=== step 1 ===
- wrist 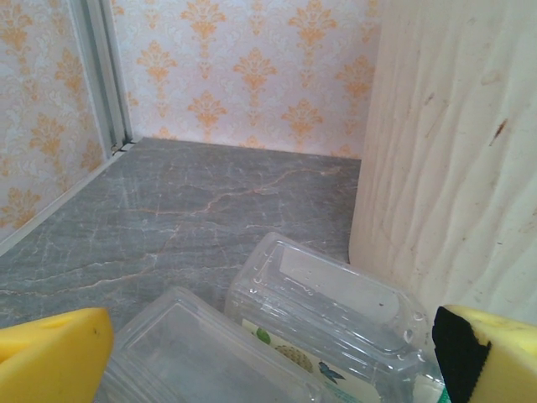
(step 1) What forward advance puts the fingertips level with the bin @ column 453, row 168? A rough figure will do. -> About 75 mm along the axis.
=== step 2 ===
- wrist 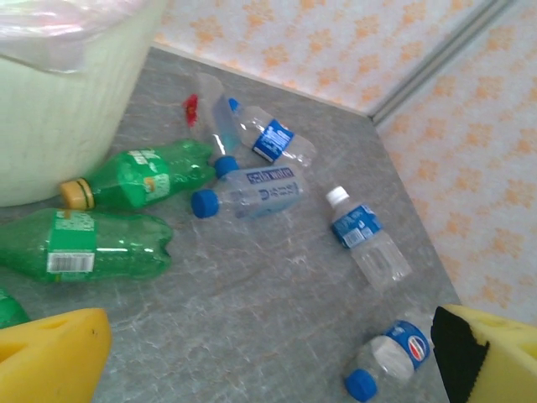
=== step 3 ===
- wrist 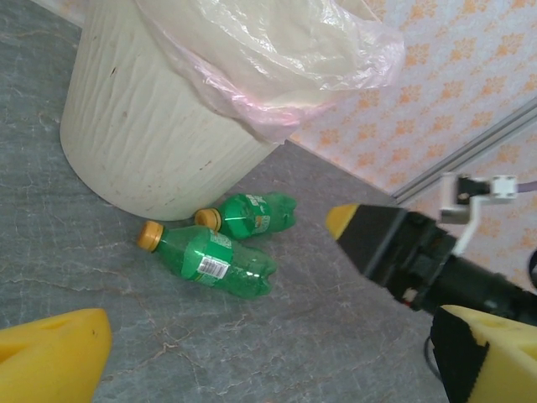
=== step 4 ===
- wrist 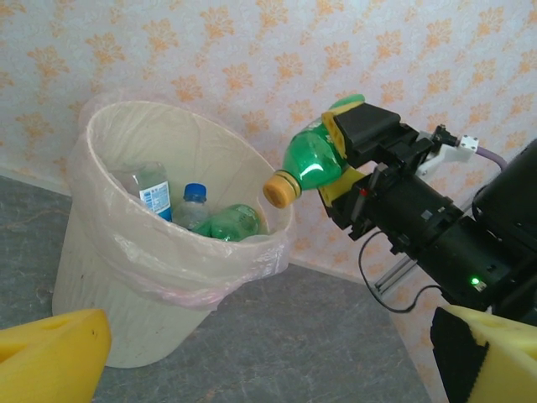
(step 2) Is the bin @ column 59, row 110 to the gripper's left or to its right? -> I'd say left.
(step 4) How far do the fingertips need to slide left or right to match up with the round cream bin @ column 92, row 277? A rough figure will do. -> My estimate is 193 mm to the left.
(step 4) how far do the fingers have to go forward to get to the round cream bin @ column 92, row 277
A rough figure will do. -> That'd be 216 mm.
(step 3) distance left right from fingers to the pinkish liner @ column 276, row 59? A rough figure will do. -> Probably 4 mm to the right.
